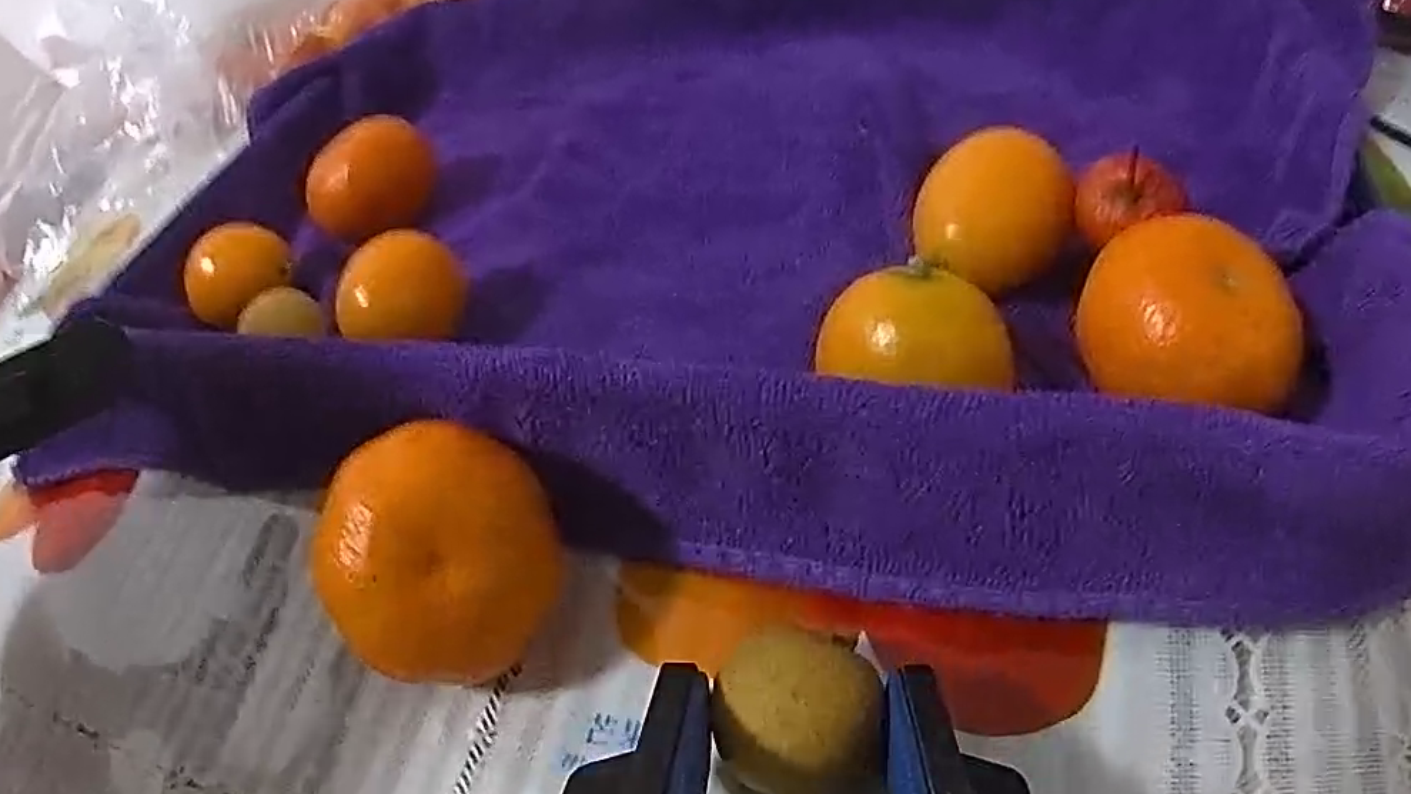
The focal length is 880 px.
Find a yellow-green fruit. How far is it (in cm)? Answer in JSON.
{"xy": [798, 697], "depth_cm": 11.0}
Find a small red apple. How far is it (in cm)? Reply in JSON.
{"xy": [1123, 189], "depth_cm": 15.2}
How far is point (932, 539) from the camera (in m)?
0.128
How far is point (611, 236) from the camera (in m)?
0.216
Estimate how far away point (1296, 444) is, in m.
0.102
